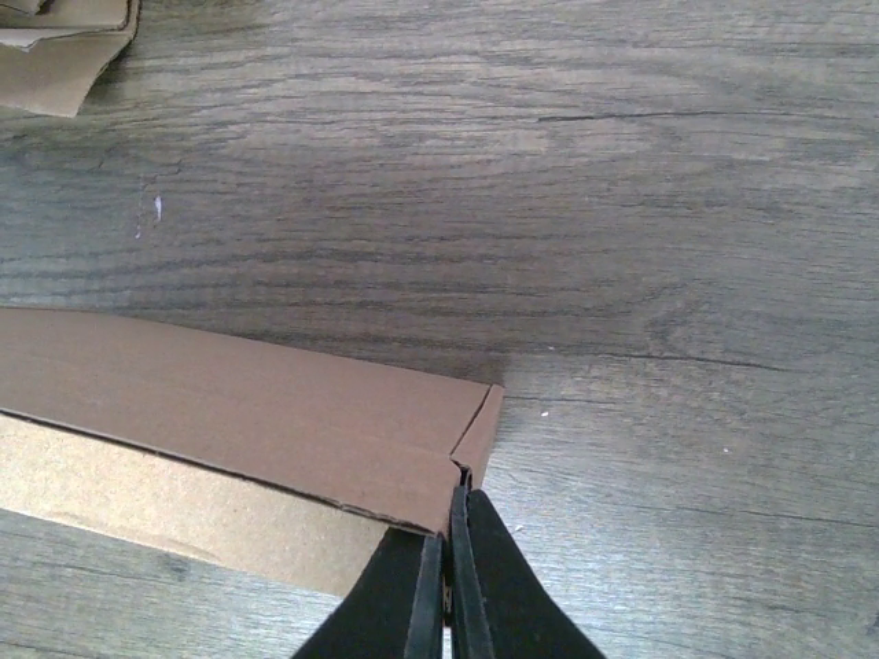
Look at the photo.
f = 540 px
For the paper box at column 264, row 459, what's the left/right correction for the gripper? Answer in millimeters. Left: 34 millimetres
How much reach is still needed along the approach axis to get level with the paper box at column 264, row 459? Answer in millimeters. Around 8 millimetres
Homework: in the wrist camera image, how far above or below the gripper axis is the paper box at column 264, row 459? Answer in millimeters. Up: 7 millimetres
